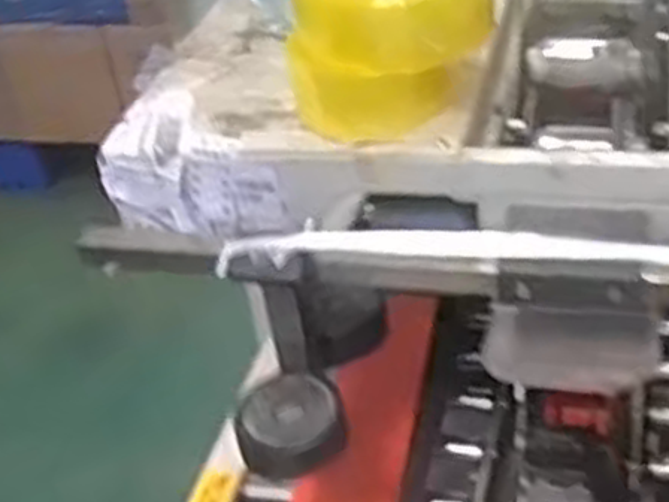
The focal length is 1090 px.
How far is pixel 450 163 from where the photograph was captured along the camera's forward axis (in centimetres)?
73.1

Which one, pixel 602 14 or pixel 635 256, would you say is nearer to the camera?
pixel 635 256

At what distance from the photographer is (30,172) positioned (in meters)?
2.564

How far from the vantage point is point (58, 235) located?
2.064 metres

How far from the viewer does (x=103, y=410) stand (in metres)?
1.789

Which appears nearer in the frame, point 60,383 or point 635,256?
point 635,256

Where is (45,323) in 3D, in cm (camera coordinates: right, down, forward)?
(-48.9, 12.3, 193.0)

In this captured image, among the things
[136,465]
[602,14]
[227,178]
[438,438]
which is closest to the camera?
[227,178]

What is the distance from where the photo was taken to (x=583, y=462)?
97.5 cm

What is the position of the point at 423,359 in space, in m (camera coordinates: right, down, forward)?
(0.085, 0.104, 1.048)

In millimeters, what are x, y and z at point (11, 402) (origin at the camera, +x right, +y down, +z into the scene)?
(-527, 249, 1869)

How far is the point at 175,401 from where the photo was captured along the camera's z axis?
1.742m

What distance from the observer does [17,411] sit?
6.072 feet

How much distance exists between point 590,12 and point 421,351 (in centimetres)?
36.0

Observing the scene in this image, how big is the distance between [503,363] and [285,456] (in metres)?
0.161

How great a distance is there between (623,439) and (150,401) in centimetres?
88.8

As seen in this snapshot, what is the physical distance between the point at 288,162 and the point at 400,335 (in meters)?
0.329

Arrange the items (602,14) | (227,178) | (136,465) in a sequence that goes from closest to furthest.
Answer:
(227,178) → (602,14) → (136,465)

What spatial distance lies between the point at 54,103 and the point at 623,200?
189.6 cm

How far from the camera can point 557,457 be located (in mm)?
975

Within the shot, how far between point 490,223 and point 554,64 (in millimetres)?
145

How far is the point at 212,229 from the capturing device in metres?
0.816

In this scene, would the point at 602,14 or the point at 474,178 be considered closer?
the point at 474,178
